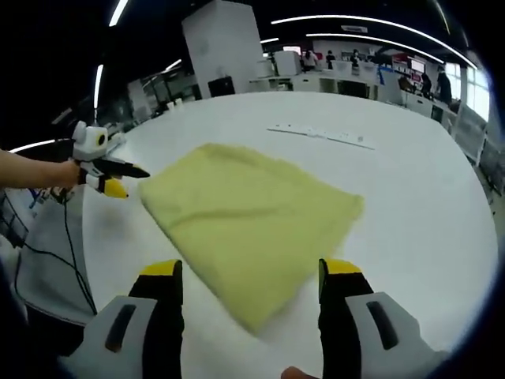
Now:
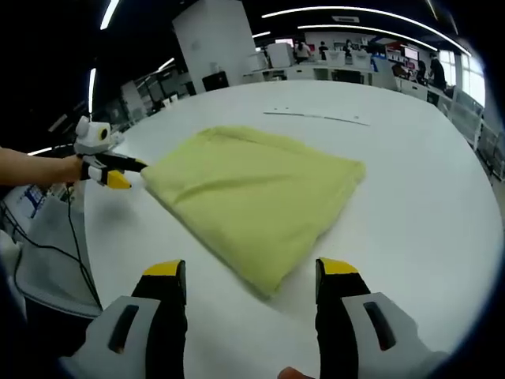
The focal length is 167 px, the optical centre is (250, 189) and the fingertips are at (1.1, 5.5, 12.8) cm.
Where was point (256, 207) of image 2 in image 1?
[250, 242]
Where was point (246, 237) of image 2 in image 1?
[238, 273]
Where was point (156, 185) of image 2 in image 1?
[152, 203]
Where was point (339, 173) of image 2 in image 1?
[337, 208]
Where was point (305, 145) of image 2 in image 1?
[305, 173]
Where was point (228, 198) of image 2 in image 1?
[223, 230]
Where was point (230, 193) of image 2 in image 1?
[225, 225]
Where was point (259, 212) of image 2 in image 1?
[252, 248]
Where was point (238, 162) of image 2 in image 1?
[235, 187]
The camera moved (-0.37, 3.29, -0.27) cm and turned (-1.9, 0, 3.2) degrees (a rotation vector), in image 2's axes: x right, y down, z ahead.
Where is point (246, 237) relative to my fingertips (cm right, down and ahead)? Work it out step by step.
In image 1: (238, 273)
Lens distortion: too large to triangulate
Estimated depth ≈ 15.9 cm
Right of the camera = (x - centre x) * depth / focal length = (246 - 250) * 15.9 / 167 = -0.4 cm
Down from the camera = (y - centre y) * depth / focal length = (237 - 189) * 15.9 / 167 = 4.6 cm
From the fingertips = (right, down, depth) - fingertips = (-0.4, 4.6, 15.9) - (1.1, 5.5, 12.8) = (-1.5, -0.9, 3.1) cm
Would closing now pinch that exact spot? no
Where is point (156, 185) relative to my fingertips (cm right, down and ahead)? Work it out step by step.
In image 1: (152, 203)
Lens distortion: too large to triangulate
Estimated depth ≈ 26.7 cm
Right of the camera ≈ -16.8 cm
Down from the camera ≈ -0.7 cm
From the fingertips = (right, down, depth) - fingertips = (-16.8, -0.7, 26.7) - (1.1, 5.5, 12.8) = (-17.9, -6.2, 13.9) cm
Would closing now pinch that exact spot? no
